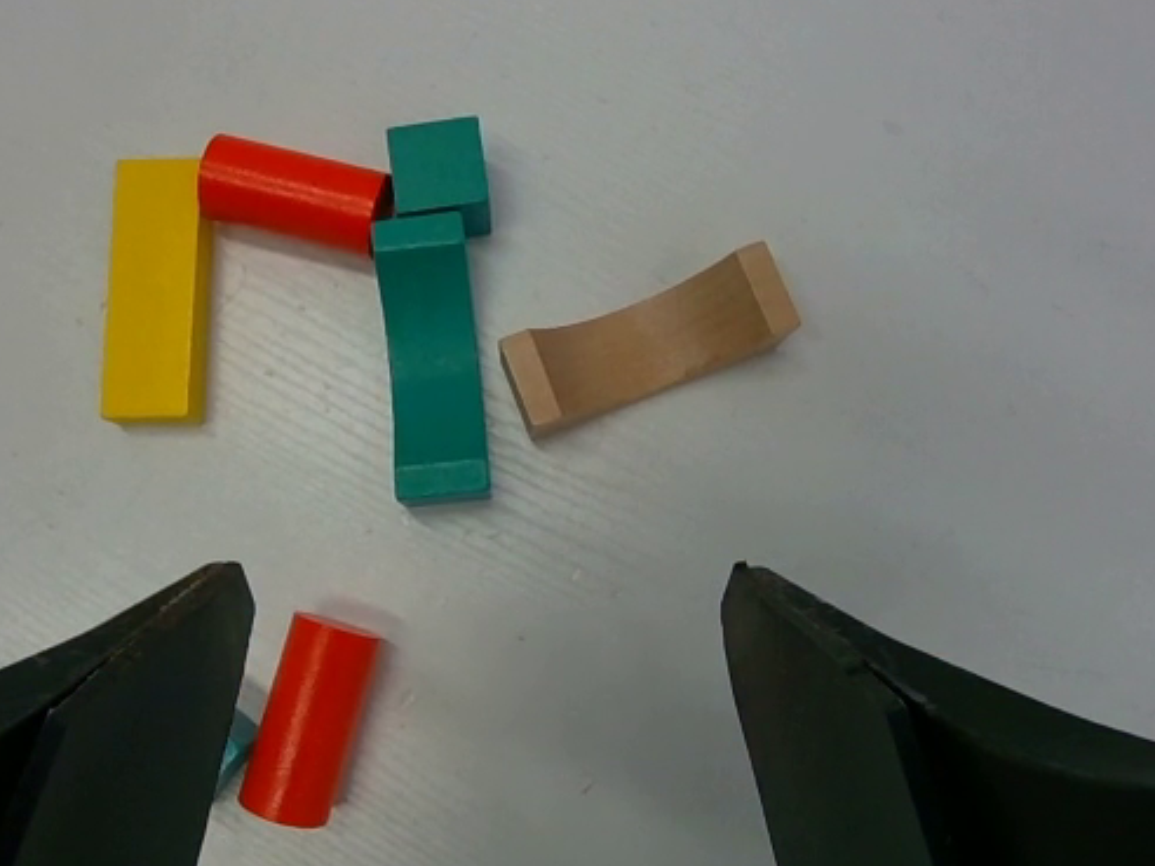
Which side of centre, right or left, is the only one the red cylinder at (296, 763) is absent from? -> Right.
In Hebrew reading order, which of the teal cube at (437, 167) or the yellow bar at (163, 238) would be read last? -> The yellow bar.
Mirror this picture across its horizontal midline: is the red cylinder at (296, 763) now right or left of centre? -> Left.
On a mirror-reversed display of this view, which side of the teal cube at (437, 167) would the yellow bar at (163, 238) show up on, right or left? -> Right.
